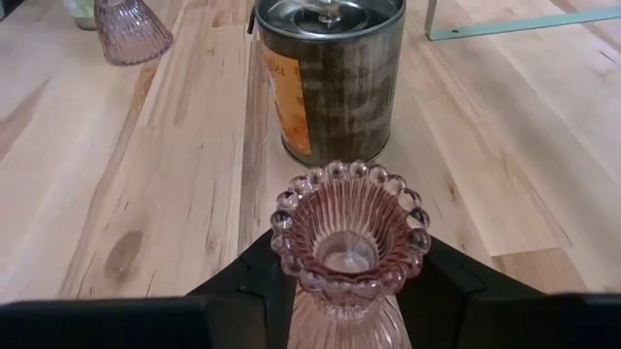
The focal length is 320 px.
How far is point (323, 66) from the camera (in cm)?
14.5
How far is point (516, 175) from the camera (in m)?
0.189
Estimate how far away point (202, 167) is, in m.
0.212
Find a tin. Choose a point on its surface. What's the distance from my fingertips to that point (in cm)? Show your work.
Where the fingertips would meet: at (347, 229), depth ≈ 10.9 cm
Tin: at (331, 40), depth ≈ 13.6 cm
Forward = object depth − fingertip depth = 13.6 − 10.9 = 2.7 cm
Right of the fingertips ≈ -0.4 cm
Down from the fingertips ≈ -7.7 cm
Straight-line distance = √(forward² + right² + down²) = √(2.7² + (-0.4)² + (-7.7)²) = 8.2 cm
